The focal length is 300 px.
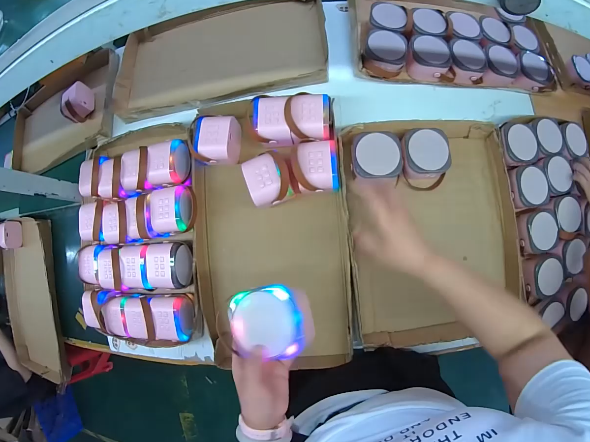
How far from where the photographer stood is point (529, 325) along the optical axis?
28.9 centimetres

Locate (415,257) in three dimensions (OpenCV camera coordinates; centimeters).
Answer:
(15.3, 4.6, 36.1)

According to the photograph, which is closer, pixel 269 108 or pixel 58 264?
pixel 269 108

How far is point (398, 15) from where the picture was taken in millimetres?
520

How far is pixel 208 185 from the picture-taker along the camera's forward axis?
622 mm

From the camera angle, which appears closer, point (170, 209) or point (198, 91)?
point (170, 209)

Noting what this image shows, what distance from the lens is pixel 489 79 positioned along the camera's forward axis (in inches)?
21.29

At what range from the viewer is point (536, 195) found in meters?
0.472

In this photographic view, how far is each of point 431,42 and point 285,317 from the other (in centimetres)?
59.7

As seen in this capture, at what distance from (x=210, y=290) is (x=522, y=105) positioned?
0.841 meters

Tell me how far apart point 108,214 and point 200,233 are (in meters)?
0.213

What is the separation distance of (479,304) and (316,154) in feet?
1.146

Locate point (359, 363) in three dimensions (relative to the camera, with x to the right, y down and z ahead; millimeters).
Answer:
(120, 272, 526)

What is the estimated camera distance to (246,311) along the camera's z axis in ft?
1.134

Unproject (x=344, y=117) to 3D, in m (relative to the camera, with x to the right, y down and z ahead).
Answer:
(0.100, -0.214, 0.590)

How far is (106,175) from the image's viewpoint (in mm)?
544

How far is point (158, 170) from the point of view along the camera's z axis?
543mm

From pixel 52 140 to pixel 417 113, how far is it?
922 millimetres

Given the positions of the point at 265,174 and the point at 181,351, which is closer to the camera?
the point at 265,174

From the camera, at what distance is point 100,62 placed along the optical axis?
2.073 feet

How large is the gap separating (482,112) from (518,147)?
128mm
